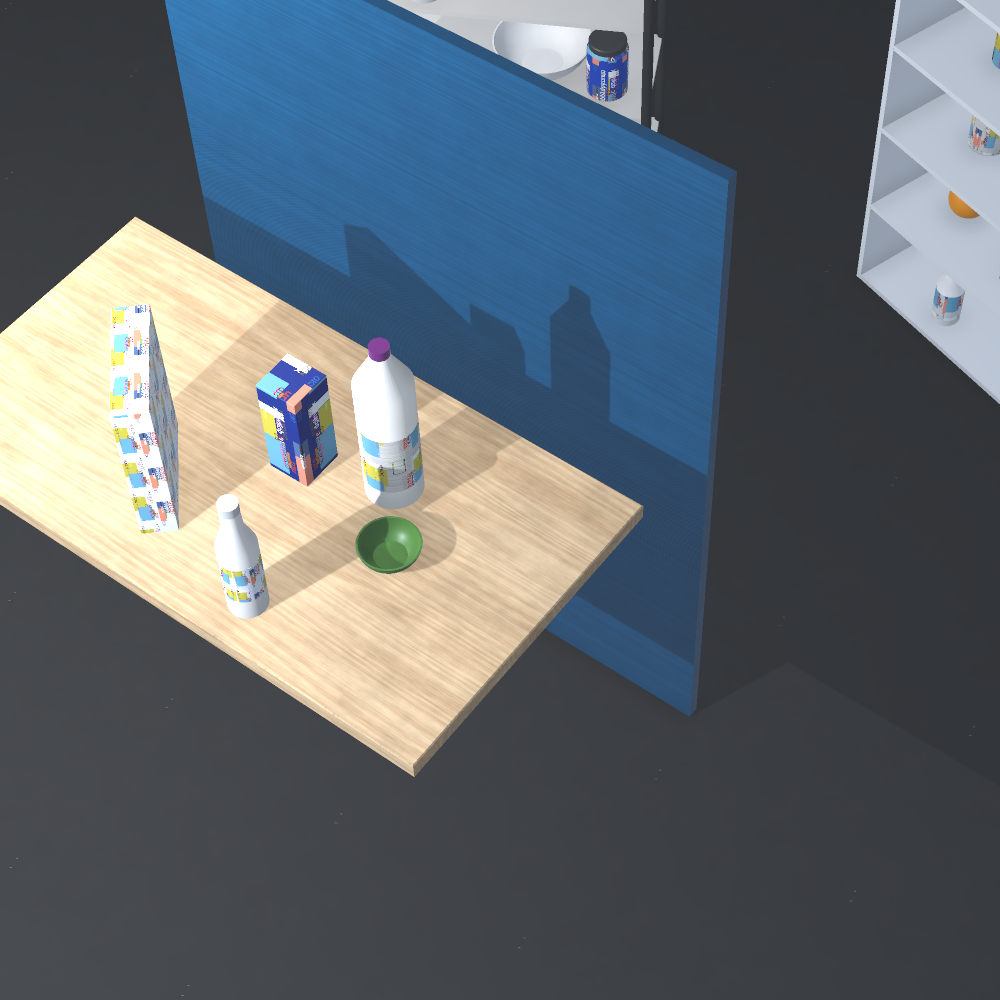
is the camera less than 5 ft away from the bottle at (239, 562)
Answer: no
the camera and the bowl at (389, 544) more than 24 ft apart?
Answer: no
Which one is less deep in the scene, the spot at (738, 65) or the box at (297, 419)?
Answer: the box at (297, 419)
How much deeper does the spot at (722, 587) sit in the image than the spot at (249, 607), in feet?
Answer: approx. 3.2 ft
